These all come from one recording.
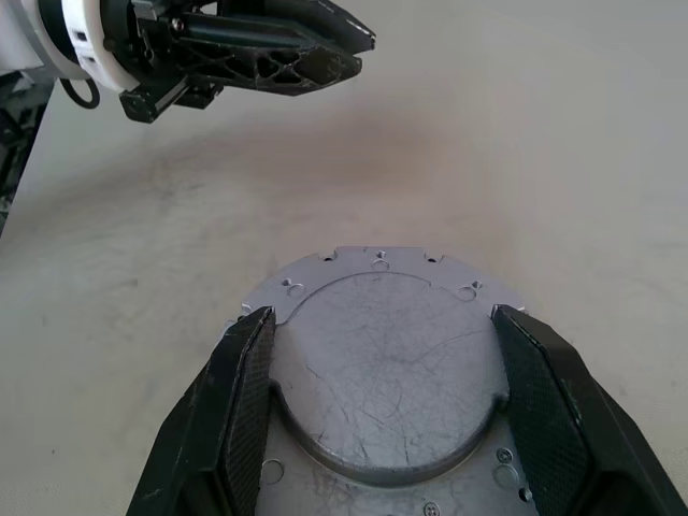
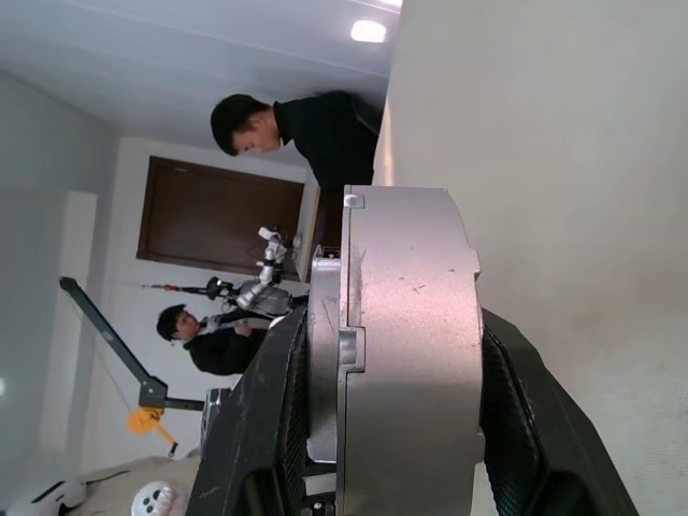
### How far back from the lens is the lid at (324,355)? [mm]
82 millimetres.

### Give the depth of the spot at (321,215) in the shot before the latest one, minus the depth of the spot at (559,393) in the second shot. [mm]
132 millimetres.

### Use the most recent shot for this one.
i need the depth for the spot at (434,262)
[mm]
81 millimetres.

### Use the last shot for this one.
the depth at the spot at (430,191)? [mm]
103 millimetres.

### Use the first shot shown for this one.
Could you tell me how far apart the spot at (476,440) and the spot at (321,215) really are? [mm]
134 millimetres.

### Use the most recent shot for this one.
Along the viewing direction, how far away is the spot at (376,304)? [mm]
75 millimetres.

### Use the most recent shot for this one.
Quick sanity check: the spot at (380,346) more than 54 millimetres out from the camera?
Yes.

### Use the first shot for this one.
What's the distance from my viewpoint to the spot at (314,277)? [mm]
117 millimetres.

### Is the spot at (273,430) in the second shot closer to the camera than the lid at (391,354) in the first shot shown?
Yes.

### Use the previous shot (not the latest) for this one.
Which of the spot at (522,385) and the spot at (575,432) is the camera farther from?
The spot at (522,385).

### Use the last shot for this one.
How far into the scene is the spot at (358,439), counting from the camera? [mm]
71 millimetres.

